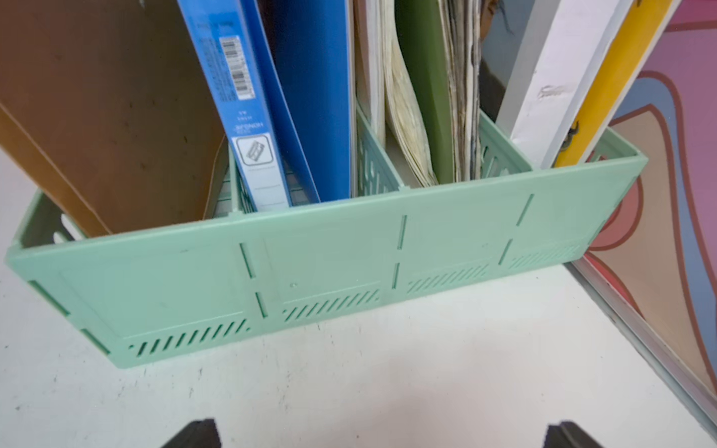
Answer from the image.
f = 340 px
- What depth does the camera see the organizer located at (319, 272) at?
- Around 18.9 cm
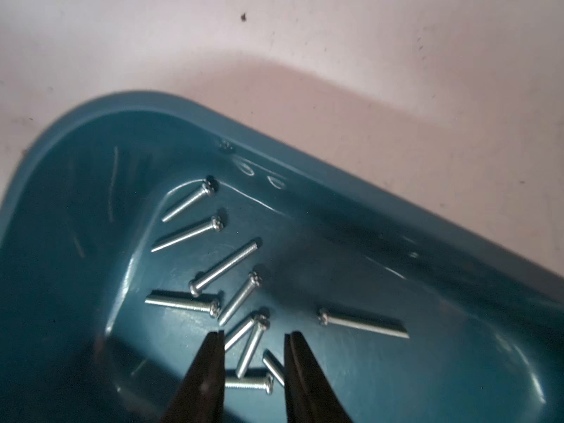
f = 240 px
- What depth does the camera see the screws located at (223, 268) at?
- Around 12.5 cm
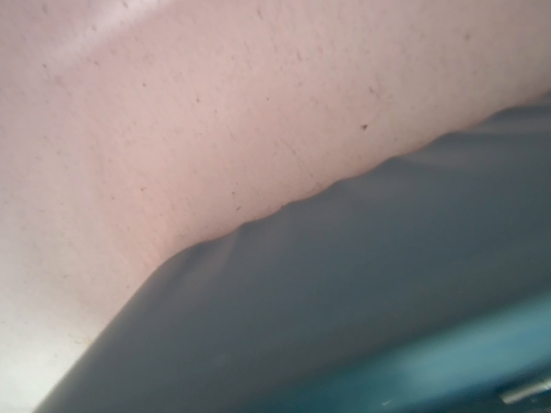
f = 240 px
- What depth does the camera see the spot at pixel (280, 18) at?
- Around 6.5 cm
